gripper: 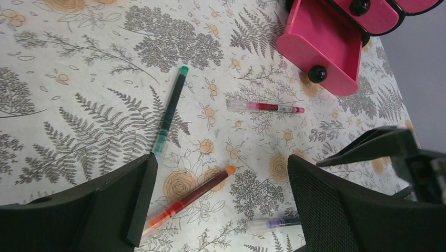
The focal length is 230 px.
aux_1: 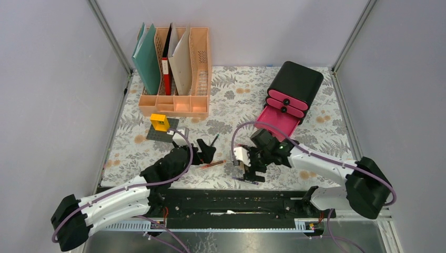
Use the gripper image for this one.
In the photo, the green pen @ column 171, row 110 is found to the left of the gripper.
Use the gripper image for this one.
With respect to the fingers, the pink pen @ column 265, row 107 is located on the right.
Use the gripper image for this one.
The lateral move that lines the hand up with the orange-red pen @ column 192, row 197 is 0.031 metres left.
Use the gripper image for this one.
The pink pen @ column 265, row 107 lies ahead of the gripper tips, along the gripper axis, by 0.150 metres.
